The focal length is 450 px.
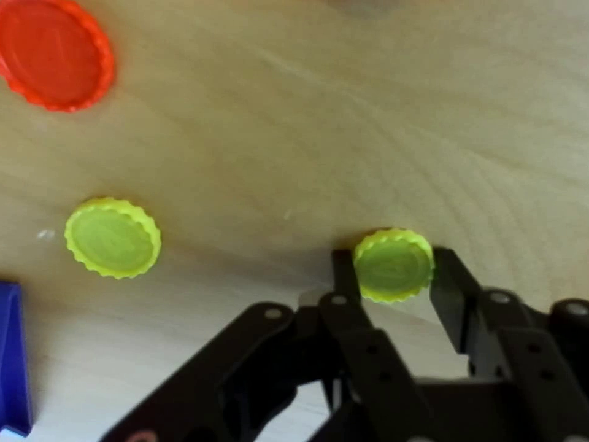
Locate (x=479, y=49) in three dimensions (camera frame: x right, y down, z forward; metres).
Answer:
(0.054, -0.050, 0.128)

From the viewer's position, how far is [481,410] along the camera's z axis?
86 mm

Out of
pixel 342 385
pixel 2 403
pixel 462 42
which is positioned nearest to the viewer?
pixel 342 385

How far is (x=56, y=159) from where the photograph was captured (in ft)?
0.497

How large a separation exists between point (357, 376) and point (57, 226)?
0.128 metres

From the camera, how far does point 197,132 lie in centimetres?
14.5

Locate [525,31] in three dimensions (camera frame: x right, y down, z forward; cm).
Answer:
(6.5, -5.4, 12.5)

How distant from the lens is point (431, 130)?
142mm

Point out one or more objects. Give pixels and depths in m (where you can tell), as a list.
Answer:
- yellow ring [393, 269]
- loose yellow token [112, 239]: 0.162 m

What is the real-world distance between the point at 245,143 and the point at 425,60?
61 millimetres

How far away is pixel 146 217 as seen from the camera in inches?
6.28

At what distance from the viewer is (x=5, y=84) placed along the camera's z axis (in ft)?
0.453

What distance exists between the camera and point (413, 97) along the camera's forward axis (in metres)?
0.136

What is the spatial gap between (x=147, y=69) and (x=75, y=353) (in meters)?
0.136

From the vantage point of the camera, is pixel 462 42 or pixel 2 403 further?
pixel 2 403

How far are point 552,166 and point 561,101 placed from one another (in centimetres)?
2.3

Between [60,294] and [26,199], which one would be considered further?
[60,294]

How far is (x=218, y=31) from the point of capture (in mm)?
128
